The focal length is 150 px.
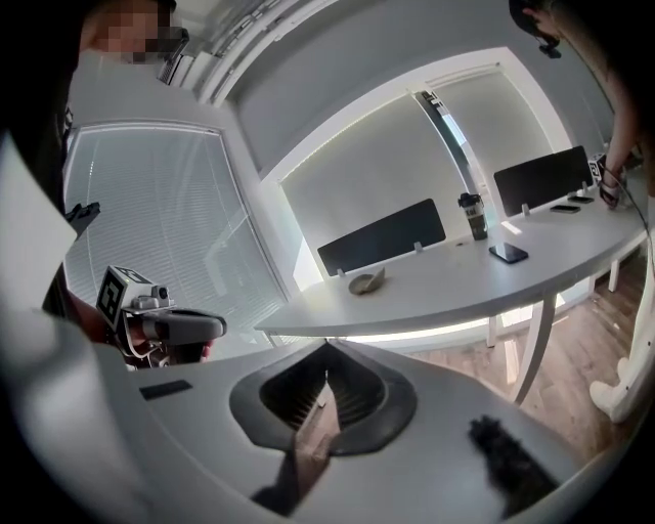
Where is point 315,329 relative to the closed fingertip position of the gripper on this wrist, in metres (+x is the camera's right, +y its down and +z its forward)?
(-0.040, 0.196, 0.434)

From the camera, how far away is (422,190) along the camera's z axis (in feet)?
2.830

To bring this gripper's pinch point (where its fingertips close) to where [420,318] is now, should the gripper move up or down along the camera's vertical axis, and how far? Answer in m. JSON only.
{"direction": "down", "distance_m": 0.089}

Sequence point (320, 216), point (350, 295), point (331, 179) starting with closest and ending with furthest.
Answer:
point (350, 295), point (331, 179), point (320, 216)

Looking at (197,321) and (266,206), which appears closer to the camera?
(197,321)

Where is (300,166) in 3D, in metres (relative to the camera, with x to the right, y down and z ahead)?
(-0.245, -0.827, 1.205)

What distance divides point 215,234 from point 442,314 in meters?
1.156

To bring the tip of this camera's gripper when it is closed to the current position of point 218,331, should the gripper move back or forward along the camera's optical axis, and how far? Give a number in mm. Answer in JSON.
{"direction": "forward", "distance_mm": 48}

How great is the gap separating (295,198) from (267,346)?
1197 mm

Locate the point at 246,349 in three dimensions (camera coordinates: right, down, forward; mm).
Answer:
(-485, 518, 774)

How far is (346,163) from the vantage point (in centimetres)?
103.4

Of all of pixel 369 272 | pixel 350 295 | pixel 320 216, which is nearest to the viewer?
pixel 350 295

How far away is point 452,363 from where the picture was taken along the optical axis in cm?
73.4

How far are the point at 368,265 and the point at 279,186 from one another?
111.2 cm

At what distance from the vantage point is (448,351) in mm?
823

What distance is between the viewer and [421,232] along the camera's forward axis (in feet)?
2.511

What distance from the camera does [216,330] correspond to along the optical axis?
0.154 metres

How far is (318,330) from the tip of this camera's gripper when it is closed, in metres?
0.471

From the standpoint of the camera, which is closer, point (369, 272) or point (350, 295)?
point (350, 295)

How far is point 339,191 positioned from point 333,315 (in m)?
0.927

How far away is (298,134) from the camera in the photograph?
0.961 metres

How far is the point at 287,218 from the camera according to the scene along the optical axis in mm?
1341

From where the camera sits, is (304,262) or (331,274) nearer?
(331,274)

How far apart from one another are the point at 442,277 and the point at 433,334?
819mm

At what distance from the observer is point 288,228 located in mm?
1317

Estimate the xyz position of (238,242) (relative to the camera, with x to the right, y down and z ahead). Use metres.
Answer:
(-0.608, -0.133, 0.960)

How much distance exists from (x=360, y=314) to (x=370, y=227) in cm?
57.7
